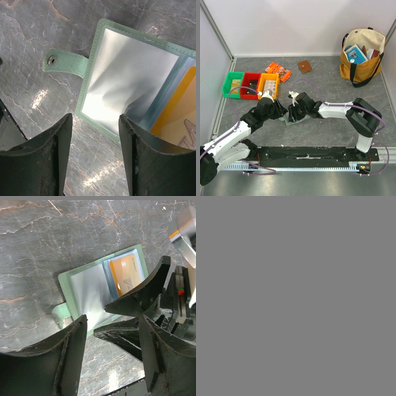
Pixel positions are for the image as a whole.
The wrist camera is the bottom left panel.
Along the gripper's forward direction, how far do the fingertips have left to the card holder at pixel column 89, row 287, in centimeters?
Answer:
8.8 cm
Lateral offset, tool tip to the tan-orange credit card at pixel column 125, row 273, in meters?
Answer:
right by 0.020 m
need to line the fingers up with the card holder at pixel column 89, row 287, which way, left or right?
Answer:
left
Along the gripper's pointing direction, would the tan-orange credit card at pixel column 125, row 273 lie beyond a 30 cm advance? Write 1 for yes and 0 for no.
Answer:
0
